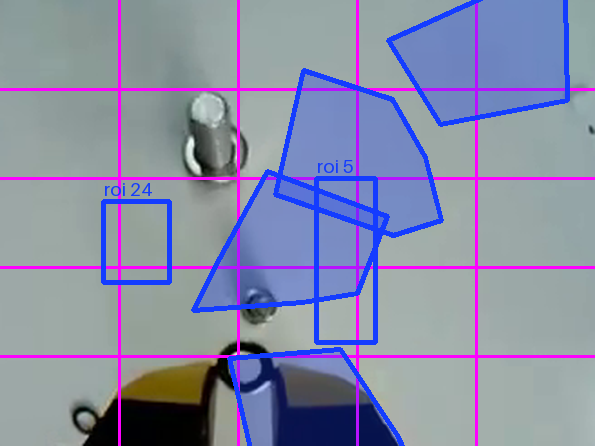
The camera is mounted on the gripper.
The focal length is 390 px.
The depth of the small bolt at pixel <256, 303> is 208 mm.
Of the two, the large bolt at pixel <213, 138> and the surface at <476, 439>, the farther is the surface at <476, 439>.
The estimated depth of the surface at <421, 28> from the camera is 273 mm.
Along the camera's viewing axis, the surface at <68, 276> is 195 mm out.
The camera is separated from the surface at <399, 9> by 274 mm.
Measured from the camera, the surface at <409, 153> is 244 mm away.
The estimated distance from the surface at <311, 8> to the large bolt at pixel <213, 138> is 165 mm.
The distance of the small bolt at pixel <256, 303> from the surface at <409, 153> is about 136 mm.
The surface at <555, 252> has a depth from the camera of 250 mm.
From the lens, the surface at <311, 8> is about 260 mm away.
